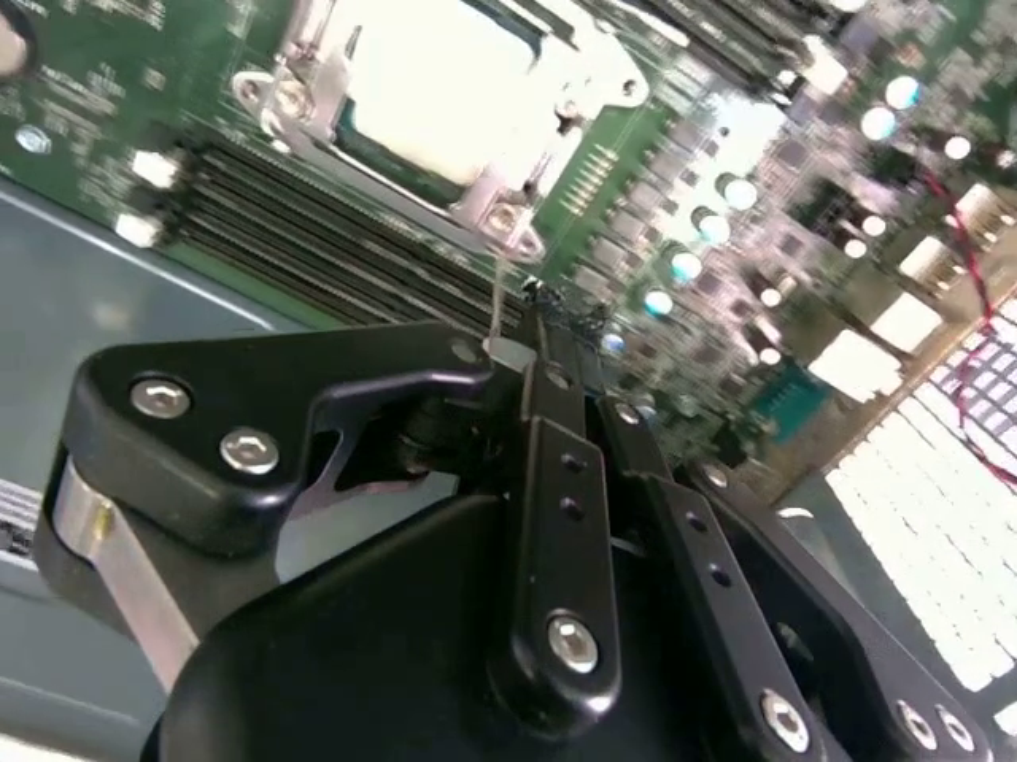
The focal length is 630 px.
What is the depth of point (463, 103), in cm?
17.5
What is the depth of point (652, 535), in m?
0.091
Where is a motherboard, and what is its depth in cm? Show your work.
Position in the image: (696, 170)
Edges: (118, 232), (1005, 232)
Size in the image = 1005 - 118 = 887 px
True size: about 26.1 cm
Depth = focal length * true size / size in the image = 630 * 26.1 / 887 = 18.5 cm
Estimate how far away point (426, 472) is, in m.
0.110
